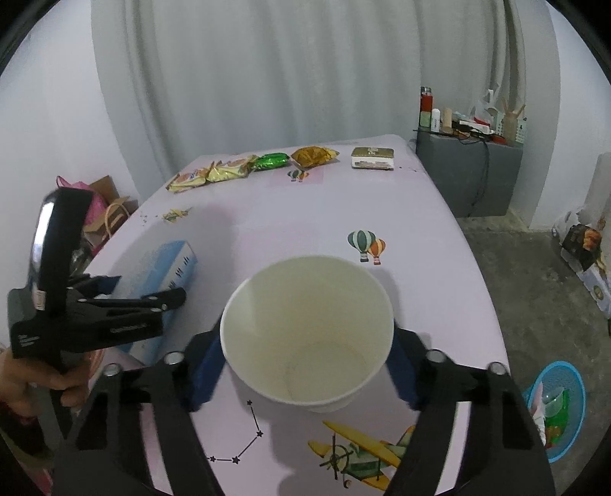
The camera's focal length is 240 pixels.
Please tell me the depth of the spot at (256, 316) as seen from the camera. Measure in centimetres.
11.7 cm
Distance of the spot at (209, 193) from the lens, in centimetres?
39.7 cm
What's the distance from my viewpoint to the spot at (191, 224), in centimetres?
32.7 cm
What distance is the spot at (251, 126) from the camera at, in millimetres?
948 mm
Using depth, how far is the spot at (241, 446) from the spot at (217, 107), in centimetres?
116.2 cm
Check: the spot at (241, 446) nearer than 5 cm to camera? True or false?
False
